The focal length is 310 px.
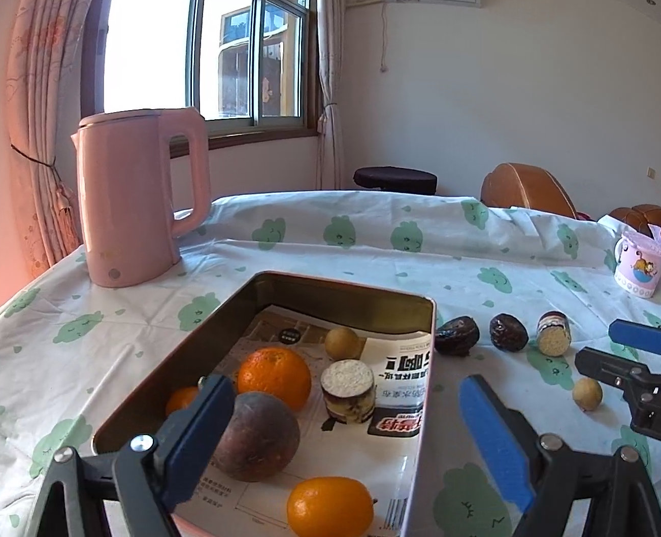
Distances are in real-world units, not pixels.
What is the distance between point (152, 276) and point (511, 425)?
0.399 m

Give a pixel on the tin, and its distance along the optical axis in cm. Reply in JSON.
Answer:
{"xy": [334, 297], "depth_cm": 25.4}

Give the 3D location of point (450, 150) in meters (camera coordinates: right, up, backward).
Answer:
(0.951, 0.966, -2.248)

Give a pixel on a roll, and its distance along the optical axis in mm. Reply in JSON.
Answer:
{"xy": [348, 390], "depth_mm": 165}

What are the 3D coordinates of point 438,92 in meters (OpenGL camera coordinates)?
(0.838, 1.427, -2.088)

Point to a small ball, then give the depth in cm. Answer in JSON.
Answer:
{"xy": [342, 343], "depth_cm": 21.7}

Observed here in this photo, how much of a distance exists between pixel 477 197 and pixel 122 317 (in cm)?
256.2

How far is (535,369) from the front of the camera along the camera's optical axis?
0.681 ft

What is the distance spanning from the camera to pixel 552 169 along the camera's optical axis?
76.73 inches

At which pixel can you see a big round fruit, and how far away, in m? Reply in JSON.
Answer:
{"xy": [258, 434], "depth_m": 0.121}

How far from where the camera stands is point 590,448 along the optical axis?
5.04 inches

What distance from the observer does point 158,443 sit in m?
0.065

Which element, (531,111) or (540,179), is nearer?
(540,179)

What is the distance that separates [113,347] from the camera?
0.229 m

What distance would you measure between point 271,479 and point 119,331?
8.45 inches

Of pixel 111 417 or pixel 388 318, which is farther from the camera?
pixel 388 318

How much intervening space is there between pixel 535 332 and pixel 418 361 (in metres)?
0.140

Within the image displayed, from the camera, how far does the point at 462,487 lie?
0.417 feet

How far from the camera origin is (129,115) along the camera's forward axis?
0.268m

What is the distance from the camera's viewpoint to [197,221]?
381 millimetres

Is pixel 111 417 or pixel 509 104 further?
pixel 509 104
